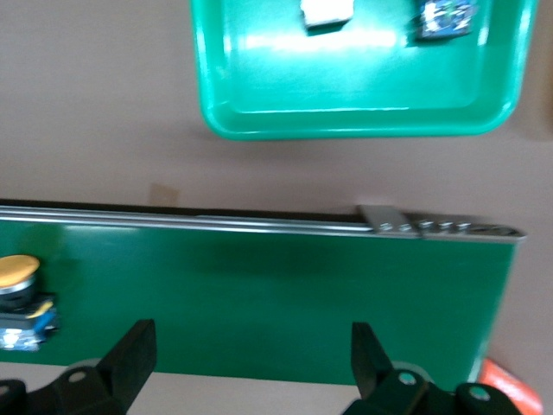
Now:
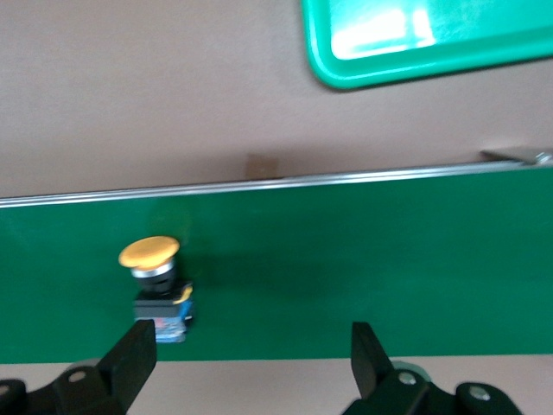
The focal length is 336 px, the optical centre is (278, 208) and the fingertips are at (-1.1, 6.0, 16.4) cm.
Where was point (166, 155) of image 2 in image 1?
[69, 173]
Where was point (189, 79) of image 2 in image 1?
[98, 110]
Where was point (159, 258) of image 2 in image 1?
[14, 277]
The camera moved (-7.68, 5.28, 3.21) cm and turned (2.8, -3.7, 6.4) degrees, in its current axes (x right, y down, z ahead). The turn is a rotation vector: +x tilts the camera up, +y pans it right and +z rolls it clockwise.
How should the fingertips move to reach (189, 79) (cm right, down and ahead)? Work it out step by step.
Same point in image 1: (98, 110)
Lens distortion: small
With the camera's turn undone = (98, 110) rotated by (-2.8, 3.7, -6.4) degrees = (118, 149)
Disparity in x = 118 - 189 = -71 px
Pixels from centre = 118 - 278 = -160 px
Depth = (focal length · move right - pixels from centre · move ahead) / disparity = (336 · (-7.68) - (-160) · 3.21) / (-71) = (-2580.48 - (-513.6)) / (-71) = -2066.88 / (-71) = 29.1 cm
Right of the camera = (x - centre x) · depth / focal length = (189 - 278) · 29.1 / 336 = -7.7 cm
Down from the camera = (y - centre y) · depth / focal length = (79 - 208) · 29.1 / 336 = -11.2 cm
Offset = (right, down, depth) - fingertips = (-7.7, -11.2, 29.1) - (-1.1, 6.0, 16.4) = (-6.6, -17.2, 12.7) cm
Between the fingers? no
